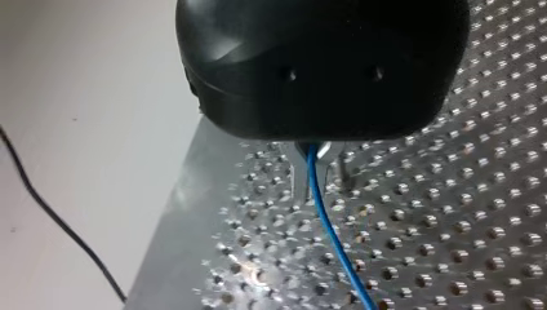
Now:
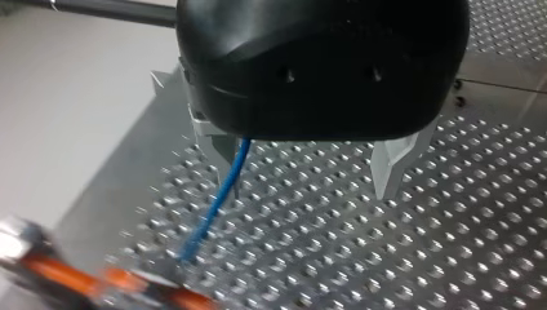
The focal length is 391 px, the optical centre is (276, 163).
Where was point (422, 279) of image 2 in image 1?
[515, 72]
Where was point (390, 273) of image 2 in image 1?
[486, 71]
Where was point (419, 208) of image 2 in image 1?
[516, 18]
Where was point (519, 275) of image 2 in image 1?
out of view
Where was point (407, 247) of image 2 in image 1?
[502, 50]
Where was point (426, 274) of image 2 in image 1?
[518, 68]
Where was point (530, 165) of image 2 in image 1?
out of view
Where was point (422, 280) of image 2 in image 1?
[515, 74]
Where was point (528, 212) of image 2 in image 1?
out of view
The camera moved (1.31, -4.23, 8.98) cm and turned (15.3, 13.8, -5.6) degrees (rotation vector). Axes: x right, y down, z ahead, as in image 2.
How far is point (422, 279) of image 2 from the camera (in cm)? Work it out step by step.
Match in image 1: (515, 72)
Lens distortion: small
Without the rotation = (515, 72) rotated by (-15.3, -13.8, 5.6) degrees = (399, 199)
Shift in y = 199 - 279 = -80 px
Pixels from centre = 199 - 163 = 36 px
Depth = (focal length * move down - pixels from centre * move ahead) / shift = (391 * (-4.23) - 36 * 8.98) / (-80) = (-1653.93 - 323.28) / (-80) = -1977.21 / (-80) = 24.7 cm
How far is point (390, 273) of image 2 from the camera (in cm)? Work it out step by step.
Match in image 1: (486, 71)
Lens distortion: small
Without the rotation = (486, 71) rotated by (-15.3, -13.8, 5.6) degrees = (376, 195)
Shift in y = 195 - 273 = -78 px
Pixels from centre = 195 - 163 = 32 px
Depth = (focal length * move down - pixels from centre * move ahead) / shift = (391 * (-4.23) - 32 * 8.98) / (-78) = (-1653.93 - 287.36) / (-78) = -1941.29 / (-78) = 24.9 cm
